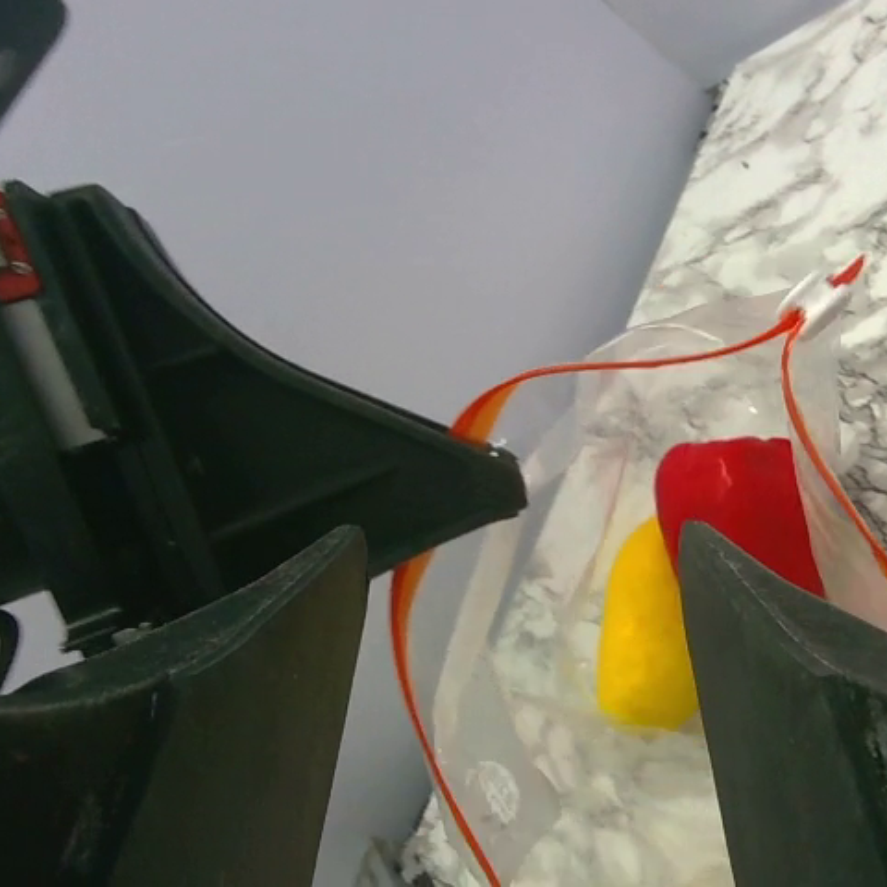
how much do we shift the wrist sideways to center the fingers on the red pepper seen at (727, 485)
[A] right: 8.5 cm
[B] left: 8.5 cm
A
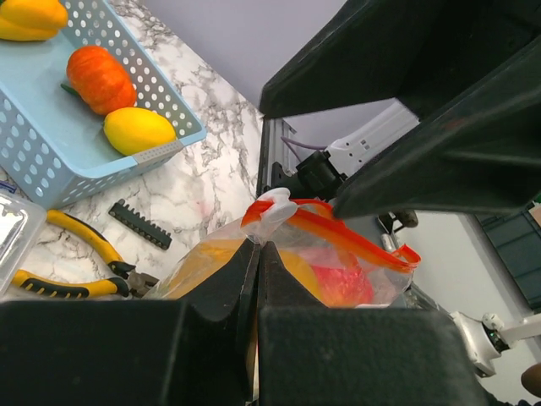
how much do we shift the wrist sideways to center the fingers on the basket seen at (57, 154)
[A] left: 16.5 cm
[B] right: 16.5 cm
A
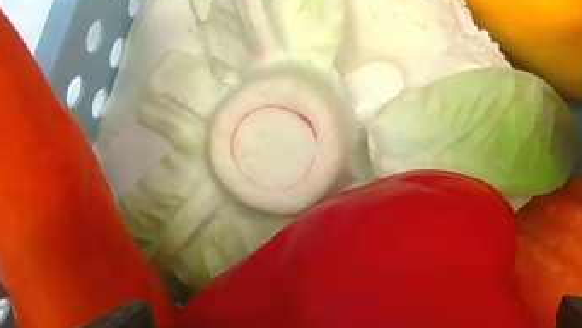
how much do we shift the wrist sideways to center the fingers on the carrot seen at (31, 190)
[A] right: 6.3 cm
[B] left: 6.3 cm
B
